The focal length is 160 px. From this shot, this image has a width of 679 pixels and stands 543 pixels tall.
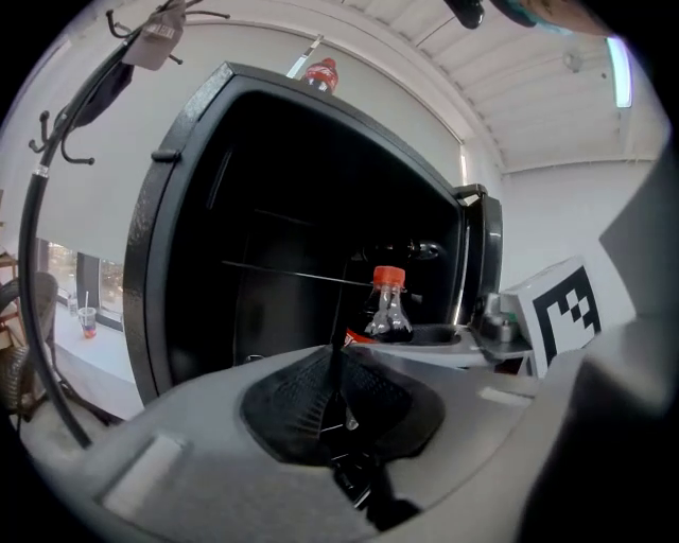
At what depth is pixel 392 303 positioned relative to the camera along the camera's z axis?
124mm

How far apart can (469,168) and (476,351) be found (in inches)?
82.38

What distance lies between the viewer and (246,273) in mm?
353

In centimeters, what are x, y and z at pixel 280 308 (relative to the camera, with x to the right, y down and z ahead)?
(-15.5, 10.2, 40.1)

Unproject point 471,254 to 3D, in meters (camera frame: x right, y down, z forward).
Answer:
(0.204, -0.024, 0.206)

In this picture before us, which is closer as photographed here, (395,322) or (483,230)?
(395,322)

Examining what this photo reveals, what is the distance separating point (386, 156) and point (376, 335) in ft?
0.57

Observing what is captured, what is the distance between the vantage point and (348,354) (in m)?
0.09

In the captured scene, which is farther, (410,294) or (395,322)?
(410,294)

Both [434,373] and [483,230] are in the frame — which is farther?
[483,230]

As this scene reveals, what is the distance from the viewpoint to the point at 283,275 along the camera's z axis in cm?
40.0

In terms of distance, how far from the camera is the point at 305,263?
0.42m

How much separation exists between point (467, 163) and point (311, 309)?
2100 mm

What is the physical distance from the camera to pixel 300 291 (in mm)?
423

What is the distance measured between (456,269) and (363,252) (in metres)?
0.19

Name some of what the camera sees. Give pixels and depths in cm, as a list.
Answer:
- small cola bottle (389, 311): 12.1 cm

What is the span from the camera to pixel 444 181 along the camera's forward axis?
19.0cm

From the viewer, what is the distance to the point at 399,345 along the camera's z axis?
10.0cm
